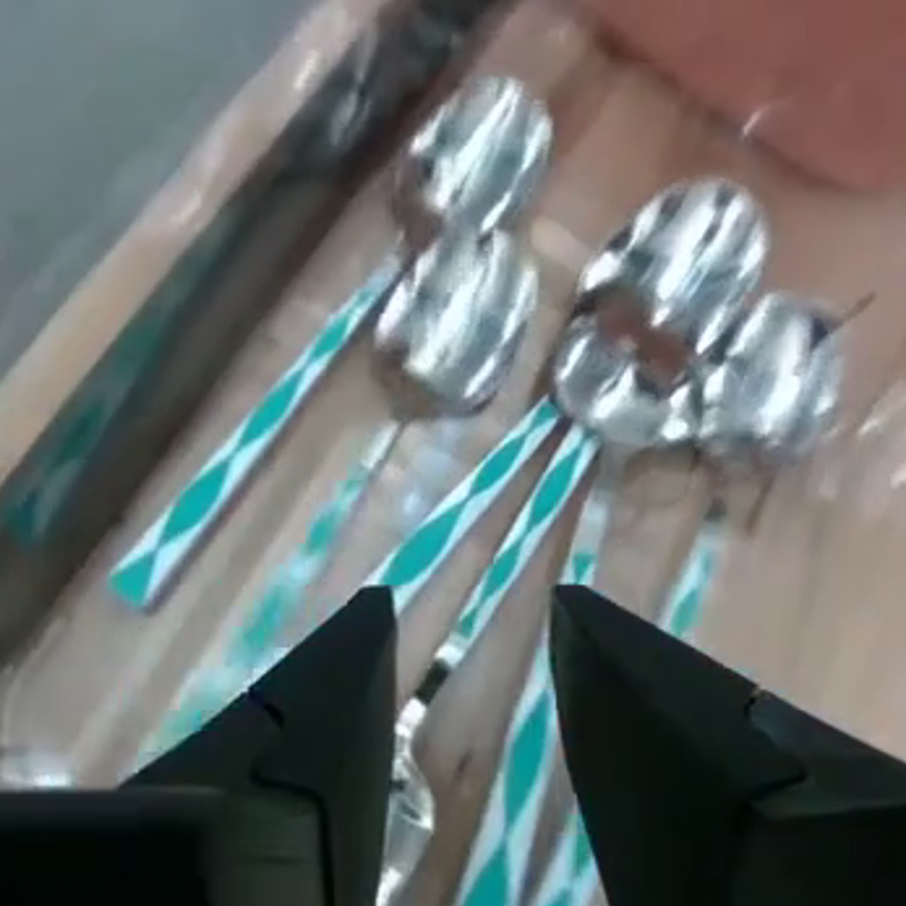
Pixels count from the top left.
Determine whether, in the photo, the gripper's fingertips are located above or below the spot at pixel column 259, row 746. above
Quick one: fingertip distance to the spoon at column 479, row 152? 0.172 m
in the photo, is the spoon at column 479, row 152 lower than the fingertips no
